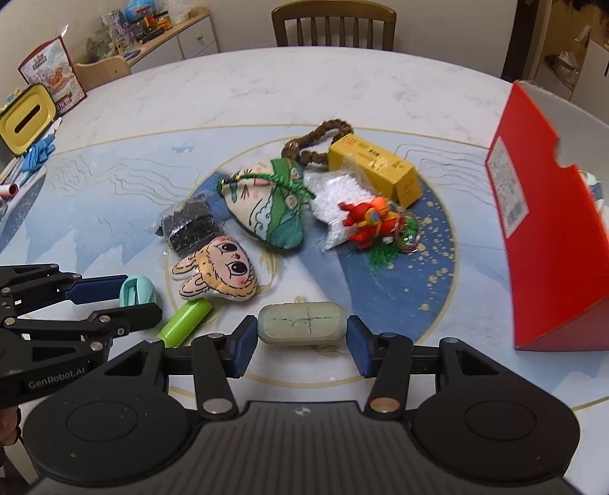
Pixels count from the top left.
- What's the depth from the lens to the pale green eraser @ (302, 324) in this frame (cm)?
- About 13.9 centimeters.
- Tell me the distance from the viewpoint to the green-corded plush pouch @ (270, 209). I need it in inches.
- About 7.9 inches.
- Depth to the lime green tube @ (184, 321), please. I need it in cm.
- About 18.1 centimeters.
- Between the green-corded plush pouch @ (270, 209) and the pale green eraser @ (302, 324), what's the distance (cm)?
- About 9.3 centimeters.
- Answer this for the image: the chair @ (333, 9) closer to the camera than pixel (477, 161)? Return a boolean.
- False
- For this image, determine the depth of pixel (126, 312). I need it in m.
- About 0.153 meters.
